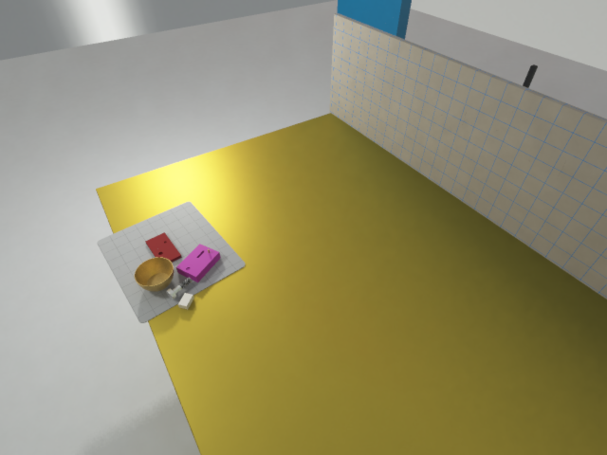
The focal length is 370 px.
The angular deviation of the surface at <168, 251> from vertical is 90 degrees.
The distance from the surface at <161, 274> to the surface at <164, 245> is 0.11m.
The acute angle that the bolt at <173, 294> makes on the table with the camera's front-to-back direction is 39 degrees.
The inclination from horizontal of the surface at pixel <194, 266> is 1 degree.
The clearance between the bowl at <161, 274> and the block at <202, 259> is 0.01m.
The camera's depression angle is 44 degrees.
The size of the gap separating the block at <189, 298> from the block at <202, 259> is 0.05m.
